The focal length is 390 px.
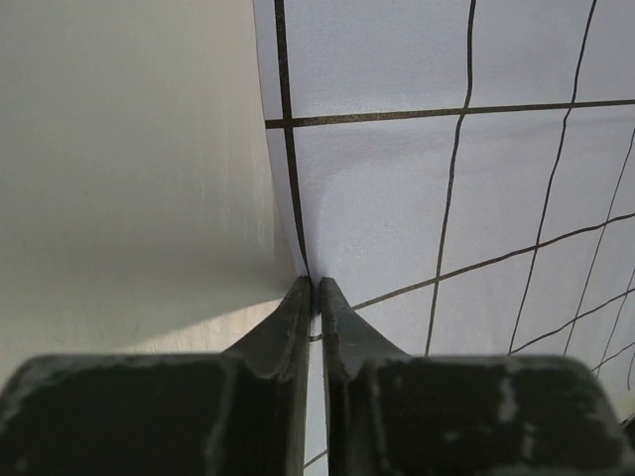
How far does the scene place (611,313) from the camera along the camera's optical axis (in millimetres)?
342

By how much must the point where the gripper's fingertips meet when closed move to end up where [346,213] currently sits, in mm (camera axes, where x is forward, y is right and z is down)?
(3, 13, -28)

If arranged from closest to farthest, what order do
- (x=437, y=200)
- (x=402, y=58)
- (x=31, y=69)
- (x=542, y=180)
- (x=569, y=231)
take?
(x=31, y=69) < (x=402, y=58) < (x=437, y=200) < (x=542, y=180) < (x=569, y=231)

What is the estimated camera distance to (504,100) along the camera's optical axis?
0.18 m

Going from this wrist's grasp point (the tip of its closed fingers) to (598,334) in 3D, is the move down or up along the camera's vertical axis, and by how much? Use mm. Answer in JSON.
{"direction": "down", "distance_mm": 68}

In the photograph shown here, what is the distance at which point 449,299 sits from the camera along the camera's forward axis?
20.9cm

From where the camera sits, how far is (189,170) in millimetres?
116

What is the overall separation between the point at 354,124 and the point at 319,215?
0.04 metres

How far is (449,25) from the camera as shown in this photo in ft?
0.48

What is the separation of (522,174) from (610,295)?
205mm

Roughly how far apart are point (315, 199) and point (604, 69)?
0.19 metres

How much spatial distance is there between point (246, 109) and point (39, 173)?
0.06 meters

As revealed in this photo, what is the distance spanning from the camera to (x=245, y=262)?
13.7 centimetres

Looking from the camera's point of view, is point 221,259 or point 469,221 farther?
point 469,221

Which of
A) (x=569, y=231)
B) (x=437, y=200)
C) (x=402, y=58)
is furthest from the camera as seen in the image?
(x=569, y=231)

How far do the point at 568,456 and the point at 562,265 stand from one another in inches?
10.88

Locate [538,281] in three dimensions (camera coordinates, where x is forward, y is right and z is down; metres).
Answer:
(0.252, 0.143, 0.028)

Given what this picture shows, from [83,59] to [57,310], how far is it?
70mm

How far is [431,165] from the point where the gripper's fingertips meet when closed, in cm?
7.3

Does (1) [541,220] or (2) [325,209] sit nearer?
(2) [325,209]

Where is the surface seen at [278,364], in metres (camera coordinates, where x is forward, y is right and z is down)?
(0.071, -0.008, 0.023)

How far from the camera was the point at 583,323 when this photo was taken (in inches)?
12.51

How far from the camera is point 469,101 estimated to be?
16.6 centimetres

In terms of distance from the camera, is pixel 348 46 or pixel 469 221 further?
pixel 469 221

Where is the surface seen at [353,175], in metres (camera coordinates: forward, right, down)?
(0.148, 0.013, -0.024)

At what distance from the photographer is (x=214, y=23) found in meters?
0.11

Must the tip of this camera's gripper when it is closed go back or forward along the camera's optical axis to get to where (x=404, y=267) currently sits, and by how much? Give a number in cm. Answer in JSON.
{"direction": "forward", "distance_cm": 3.2}
